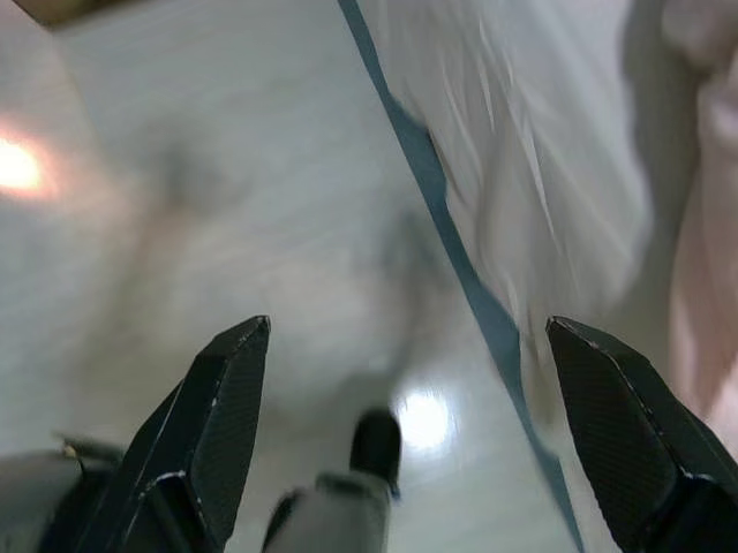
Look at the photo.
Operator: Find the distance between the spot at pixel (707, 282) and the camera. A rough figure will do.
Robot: 7in
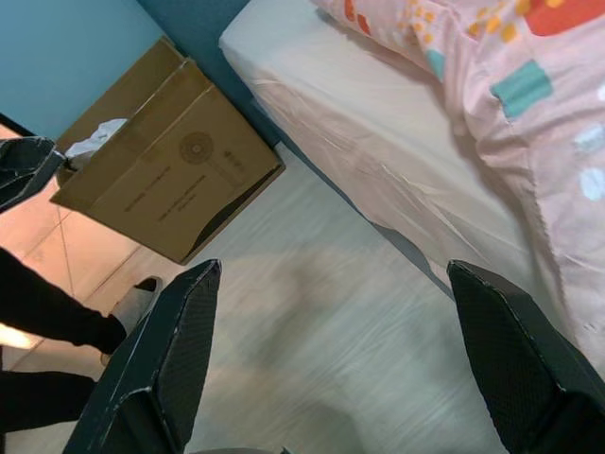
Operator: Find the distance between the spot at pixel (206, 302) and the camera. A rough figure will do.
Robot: 4in
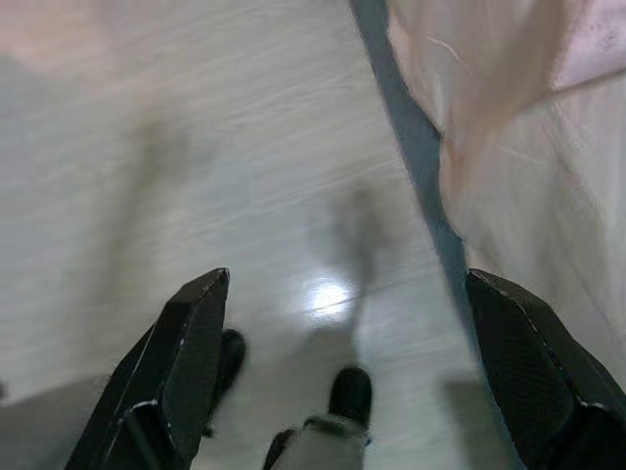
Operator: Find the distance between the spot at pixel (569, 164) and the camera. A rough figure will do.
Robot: 9in
